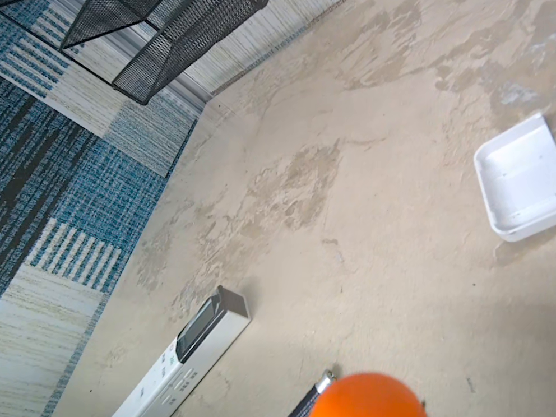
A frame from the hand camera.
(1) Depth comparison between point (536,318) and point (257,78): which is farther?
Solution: point (257,78)
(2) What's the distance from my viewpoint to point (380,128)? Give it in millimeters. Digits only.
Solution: 279
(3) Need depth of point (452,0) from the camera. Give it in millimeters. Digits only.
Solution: 287
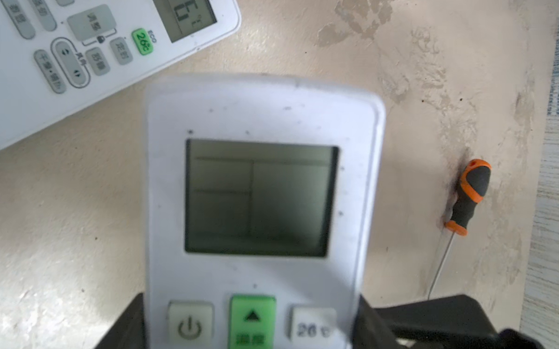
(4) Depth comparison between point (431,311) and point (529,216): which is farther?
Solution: point (529,216)
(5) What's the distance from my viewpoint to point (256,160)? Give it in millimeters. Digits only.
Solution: 70
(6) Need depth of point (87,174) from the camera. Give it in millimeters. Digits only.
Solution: 135
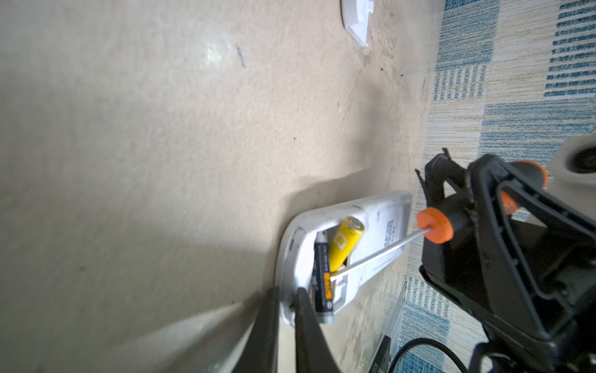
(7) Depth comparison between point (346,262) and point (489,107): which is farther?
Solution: point (489,107)
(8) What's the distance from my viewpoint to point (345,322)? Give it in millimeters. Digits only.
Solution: 195
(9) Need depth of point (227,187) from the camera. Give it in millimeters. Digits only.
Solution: 74
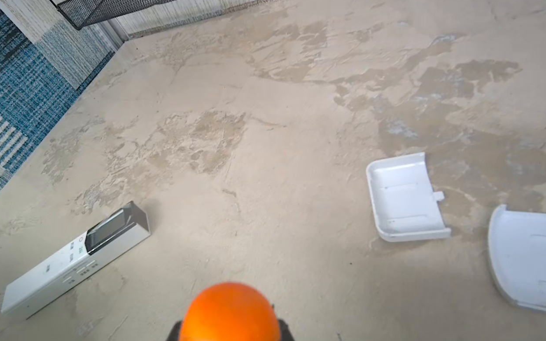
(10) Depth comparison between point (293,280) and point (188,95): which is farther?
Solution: point (188,95)
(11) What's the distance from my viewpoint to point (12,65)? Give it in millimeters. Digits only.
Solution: 491
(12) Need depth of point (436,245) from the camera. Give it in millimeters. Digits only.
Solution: 189
